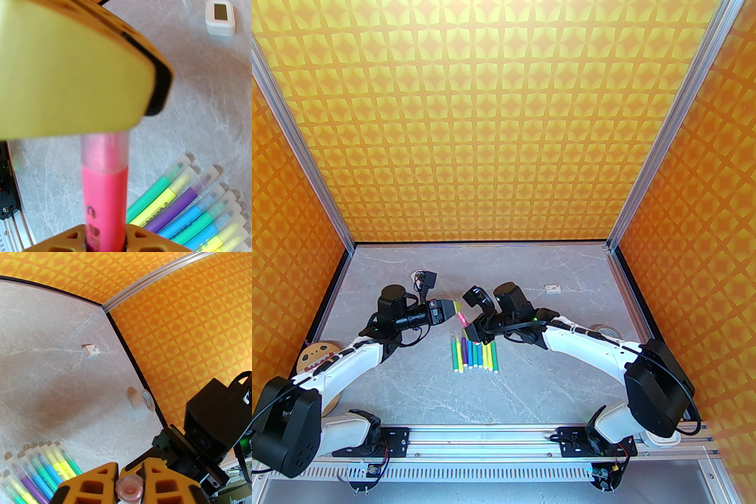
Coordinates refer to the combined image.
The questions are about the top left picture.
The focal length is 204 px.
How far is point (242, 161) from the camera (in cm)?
19.3
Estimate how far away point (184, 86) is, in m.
0.274
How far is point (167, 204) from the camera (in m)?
0.211
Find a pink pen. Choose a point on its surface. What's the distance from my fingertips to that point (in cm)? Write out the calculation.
Where the fingertips would meet: at (106, 227), depth ≈ 9.0 cm
Pink pen: at (104, 196), depth ≈ 5.8 cm
Ahead = object depth - fingertip depth = 5.8 - 9.0 = -3.2 cm
Right of the fingertips ≈ -0.1 cm
Down from the fingertips ≈ -2.8 cm
Distance = sqrt(ahead^2 + right^2 + down^2) = sqrt((-3.2)^2 + (-0.1)^2 + (-2.8)^2) = 4.3 cm
